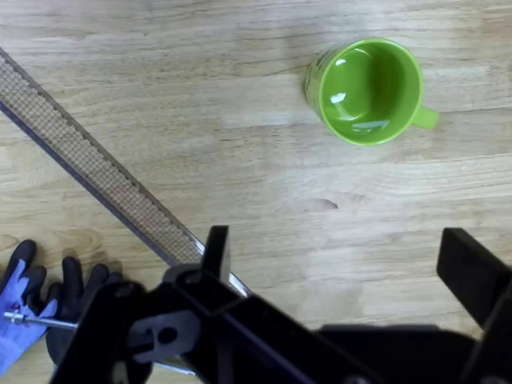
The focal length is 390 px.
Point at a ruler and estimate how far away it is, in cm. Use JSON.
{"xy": [53, 128], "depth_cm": 41.0}
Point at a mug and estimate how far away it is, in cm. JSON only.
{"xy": [374, 95], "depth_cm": 40.3}
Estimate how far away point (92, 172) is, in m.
0.427
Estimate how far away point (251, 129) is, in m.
0.418
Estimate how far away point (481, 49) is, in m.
0.398
